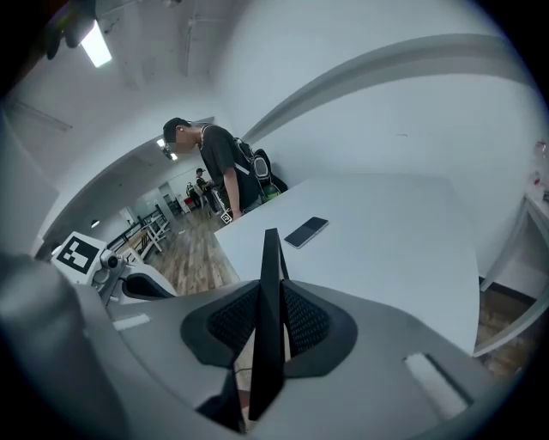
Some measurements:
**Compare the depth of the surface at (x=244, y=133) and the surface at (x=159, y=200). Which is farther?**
The surface at (x=159, y=200)

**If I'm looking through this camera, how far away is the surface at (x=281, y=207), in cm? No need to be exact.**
Approximately 66 cm

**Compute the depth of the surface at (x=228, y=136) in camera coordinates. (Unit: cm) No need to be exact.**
Approximately 79 cm

